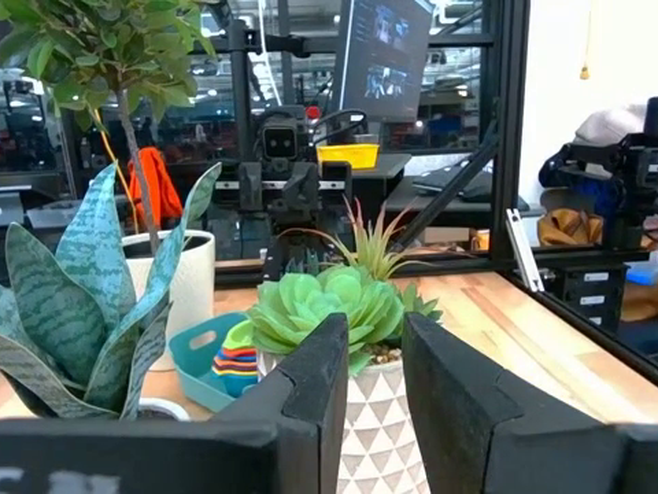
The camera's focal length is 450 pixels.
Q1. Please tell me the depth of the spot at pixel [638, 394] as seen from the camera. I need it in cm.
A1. Roughly 42.8 centimetres

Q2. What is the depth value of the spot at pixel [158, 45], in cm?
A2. Roughly 45.3 centimetres

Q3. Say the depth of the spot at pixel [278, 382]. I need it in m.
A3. Roughly 0.069 metres

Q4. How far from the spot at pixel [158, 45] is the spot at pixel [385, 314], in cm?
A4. Roughly 37.1 centimetres

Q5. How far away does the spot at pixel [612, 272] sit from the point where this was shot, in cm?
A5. Roughly 79.3 centimetres

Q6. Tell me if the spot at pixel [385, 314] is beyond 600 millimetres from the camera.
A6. No

